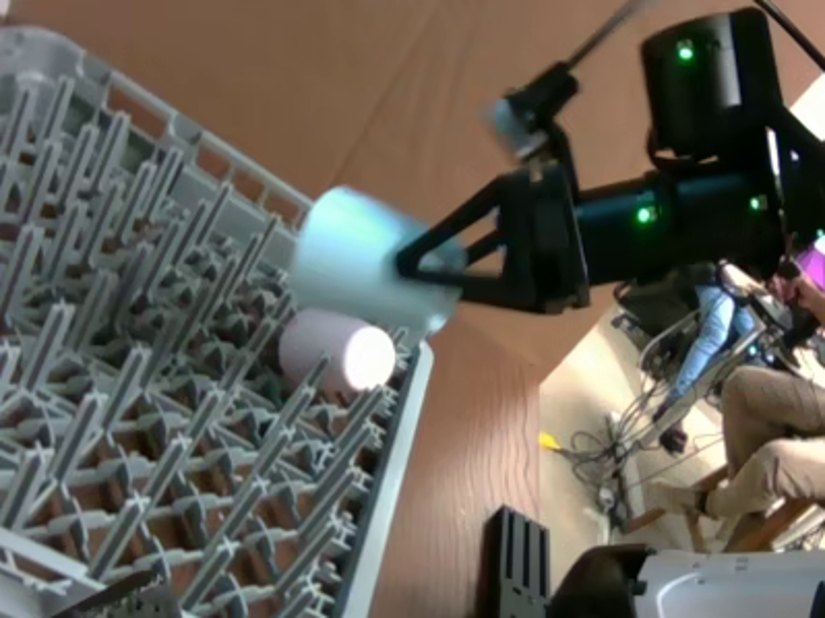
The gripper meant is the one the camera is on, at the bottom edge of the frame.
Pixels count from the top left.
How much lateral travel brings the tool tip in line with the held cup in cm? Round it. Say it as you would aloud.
Left eight centimetres.
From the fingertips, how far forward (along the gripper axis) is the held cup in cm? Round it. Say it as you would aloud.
Thirty-one centimetres.
